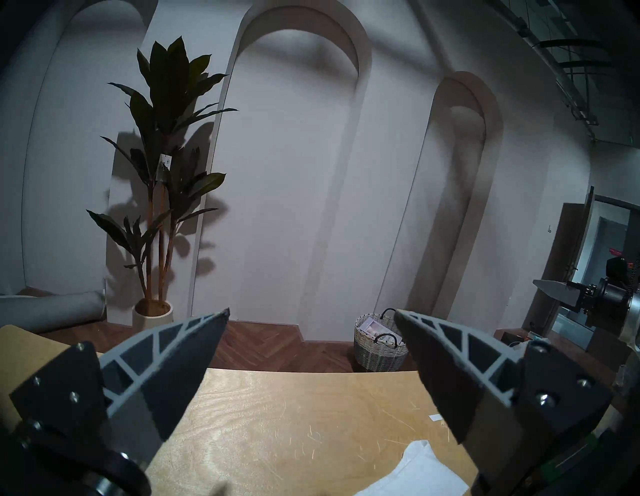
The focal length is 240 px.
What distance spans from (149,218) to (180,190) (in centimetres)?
20.9

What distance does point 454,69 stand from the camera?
149.1 centimetres

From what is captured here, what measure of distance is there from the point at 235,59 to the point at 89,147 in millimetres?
1004

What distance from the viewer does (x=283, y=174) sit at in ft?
5.129

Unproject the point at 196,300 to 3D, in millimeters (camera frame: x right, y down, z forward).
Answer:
(-815, 368, 1618)

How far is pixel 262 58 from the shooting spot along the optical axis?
4.414ft

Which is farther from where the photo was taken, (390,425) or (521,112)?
(521,112)

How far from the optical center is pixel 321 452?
0.241m

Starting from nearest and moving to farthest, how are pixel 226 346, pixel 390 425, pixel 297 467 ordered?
pixel 297 467 < pixel 390 425 < pixel 226 346

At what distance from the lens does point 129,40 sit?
1075mm

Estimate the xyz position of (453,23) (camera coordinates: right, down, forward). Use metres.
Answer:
(1.008, -1.630, 1.394)

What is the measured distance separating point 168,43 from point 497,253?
284.3 centimetres

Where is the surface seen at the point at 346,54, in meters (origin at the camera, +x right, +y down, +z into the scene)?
(0.207, -1.274, 1.466)

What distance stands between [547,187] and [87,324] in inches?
169.44

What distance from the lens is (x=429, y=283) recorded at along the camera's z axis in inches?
84.48

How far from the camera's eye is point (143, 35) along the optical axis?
109.1 cm

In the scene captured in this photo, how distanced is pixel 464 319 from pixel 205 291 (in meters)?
2.234

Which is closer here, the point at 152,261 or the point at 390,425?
the point at 390,425

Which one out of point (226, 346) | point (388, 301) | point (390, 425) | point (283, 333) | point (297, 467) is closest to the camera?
point (297, 467)

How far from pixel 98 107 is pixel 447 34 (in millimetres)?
2329

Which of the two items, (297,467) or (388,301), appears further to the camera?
(388,301)

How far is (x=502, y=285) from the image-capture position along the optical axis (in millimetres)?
2172

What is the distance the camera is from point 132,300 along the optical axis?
1.320 metres
